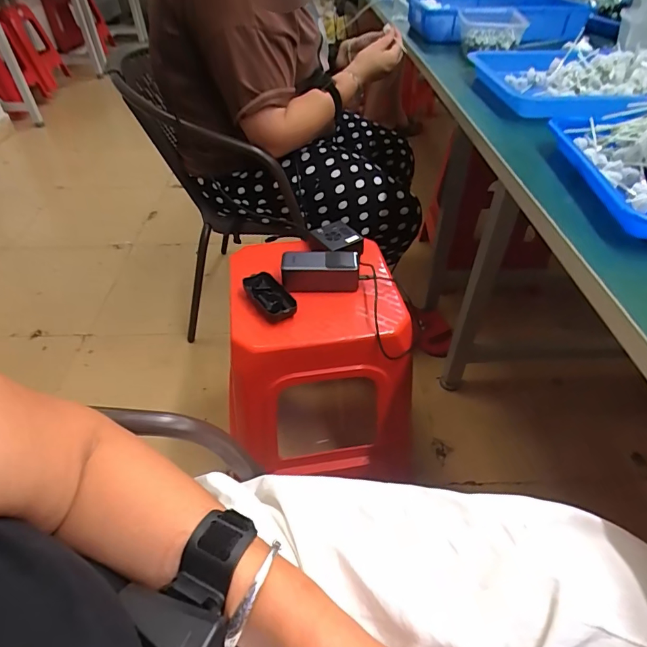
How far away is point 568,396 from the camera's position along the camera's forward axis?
1144 mm

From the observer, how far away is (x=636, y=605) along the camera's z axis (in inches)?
10.39

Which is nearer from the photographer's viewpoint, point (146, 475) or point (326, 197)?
point (146, 475)

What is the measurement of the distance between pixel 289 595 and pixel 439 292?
1.224 m

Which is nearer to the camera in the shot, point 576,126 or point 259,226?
point 576,126

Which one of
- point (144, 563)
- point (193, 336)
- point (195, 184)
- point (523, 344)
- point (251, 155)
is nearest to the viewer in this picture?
point (144, 563)

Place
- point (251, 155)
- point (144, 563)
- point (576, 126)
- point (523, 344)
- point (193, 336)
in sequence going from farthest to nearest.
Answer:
1. point (193, 336)
2. point (523, 344)
3. point (251, 155)
4. point (576, 126)
5. point (144, 563)

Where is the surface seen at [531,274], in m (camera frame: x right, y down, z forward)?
(0.682, -0.160, 1.408)

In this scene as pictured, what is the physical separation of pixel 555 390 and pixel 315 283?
0.807 m

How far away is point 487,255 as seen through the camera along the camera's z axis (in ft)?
2.978

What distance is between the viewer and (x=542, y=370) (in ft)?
3.861

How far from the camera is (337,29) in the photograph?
2253 millimetres

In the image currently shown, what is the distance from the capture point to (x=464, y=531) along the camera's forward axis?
32.1cm

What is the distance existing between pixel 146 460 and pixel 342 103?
0.919 metres

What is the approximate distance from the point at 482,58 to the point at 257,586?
854 millimetres

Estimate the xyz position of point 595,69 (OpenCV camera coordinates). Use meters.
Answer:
(0.416, -0.388, 0.656)

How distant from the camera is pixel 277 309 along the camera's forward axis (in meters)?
0.685

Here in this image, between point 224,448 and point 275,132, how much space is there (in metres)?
0.702

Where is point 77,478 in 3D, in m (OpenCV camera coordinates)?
(-0.158, 0.099, 0.276)

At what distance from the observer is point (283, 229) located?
106.8 centimetres

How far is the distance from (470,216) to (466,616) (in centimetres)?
110.4

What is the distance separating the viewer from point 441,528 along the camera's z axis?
0.329 meters
